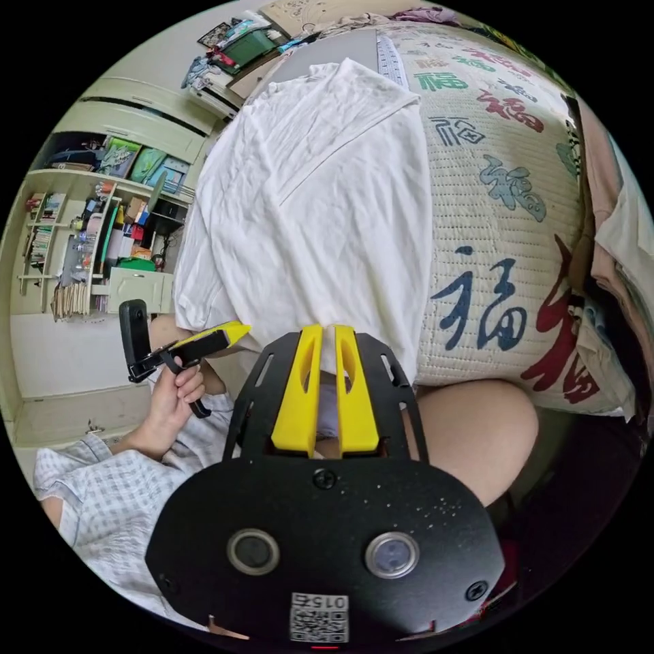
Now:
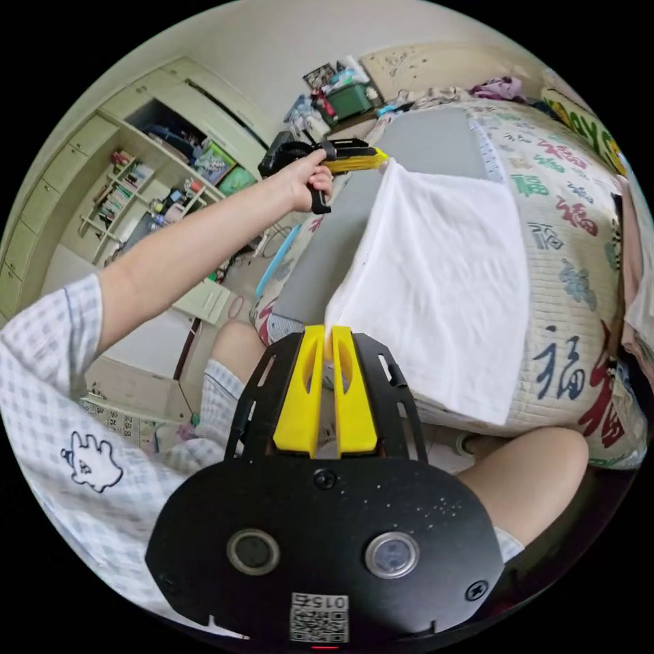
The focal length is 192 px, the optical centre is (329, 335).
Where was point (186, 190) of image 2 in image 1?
[99, 195]
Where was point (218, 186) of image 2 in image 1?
[129, 176]
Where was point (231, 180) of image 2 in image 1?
[141, 164]
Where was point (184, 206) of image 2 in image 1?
[101, 212]
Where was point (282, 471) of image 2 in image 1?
on the gripper
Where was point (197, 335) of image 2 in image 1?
hidden
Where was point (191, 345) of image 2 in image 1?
hidden
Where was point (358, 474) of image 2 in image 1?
on the gripper
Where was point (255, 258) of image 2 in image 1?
[185, 232]
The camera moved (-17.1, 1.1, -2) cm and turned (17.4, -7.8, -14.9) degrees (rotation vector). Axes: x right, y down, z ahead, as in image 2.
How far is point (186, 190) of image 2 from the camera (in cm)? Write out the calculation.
Match in image 1: (99, 195)
Lens distortion: too large to triangulate
Depth by eye ≈ 151.0 cm
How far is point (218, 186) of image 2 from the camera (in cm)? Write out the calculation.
Match in image 1: (129, 176)
Lens distortion: too large to triangulate
Depth by eye ≈ 174.8 cm
